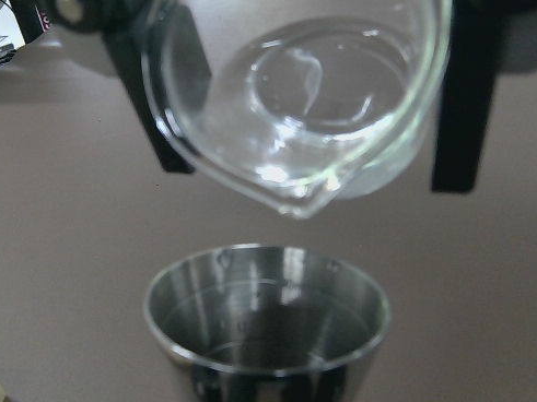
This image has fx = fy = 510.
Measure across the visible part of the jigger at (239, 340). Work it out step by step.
Actual size: about 4.0 cm
Edge pixels: (156, 340), (383, 340)
Size in the image = 383 - 156 = 227 px
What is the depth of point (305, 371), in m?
0.078
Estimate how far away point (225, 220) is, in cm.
43.6
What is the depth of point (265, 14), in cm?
11.2
